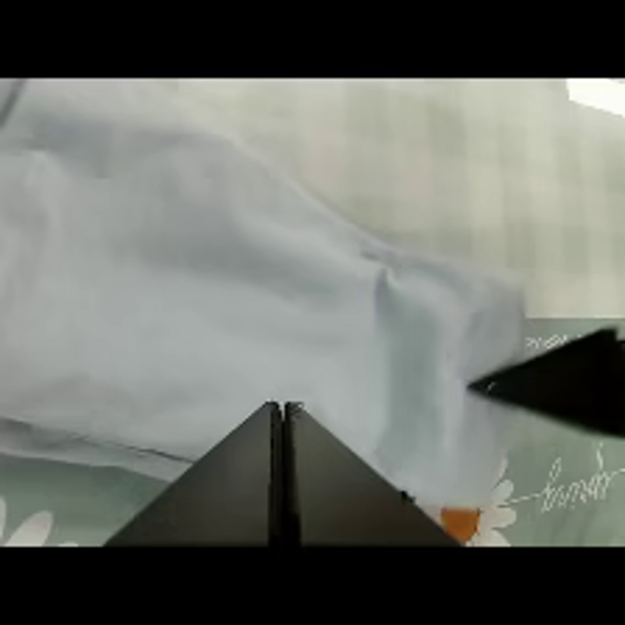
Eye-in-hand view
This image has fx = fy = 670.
How far into the scene is the spot at pixel (x=436, y=297), counting from the camera? [cm] Digits only.
45.5
Where along the depth axis is the spot at pixel (x=531, y=157), counting from the camera? [cm] Digits only.
53.9
which is deeper the spot at pixel (x=500, y=481) or the spot at pixel (x=202, y=99)
spot at pixel (x=500, y=481)
The spot at pixel (x=405, y=113) is how far from the camera? [cm] Digits only.
45.6
how far between the spot at pixel (x=531, y=157) and the spot at pixel (x=592, y=244)
[cm] Digits only.
10.4
How much distance separates the camera from the spot at pixel (x=592, y=244)? [cm] Digits only.
58.2
Looking at this photo, what's the depth of the spot at pixel (x=528, y=294)? [cm] Digits only.
51.8
